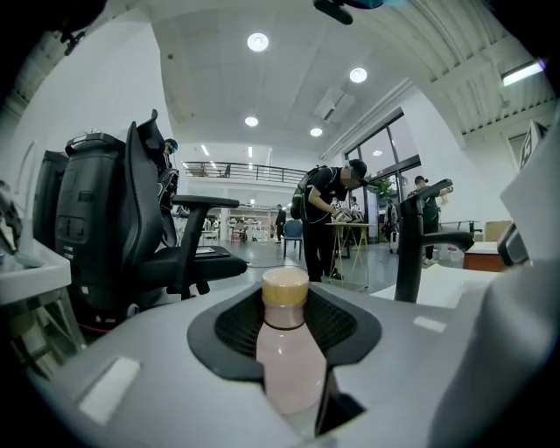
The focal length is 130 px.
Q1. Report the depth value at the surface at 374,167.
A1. About 420 cm

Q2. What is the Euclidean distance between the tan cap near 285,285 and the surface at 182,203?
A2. About 44 cm

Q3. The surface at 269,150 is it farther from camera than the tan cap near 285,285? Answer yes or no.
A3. Yes

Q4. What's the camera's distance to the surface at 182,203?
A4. About 36 cm

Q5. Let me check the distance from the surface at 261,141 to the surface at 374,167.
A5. About 494 cm

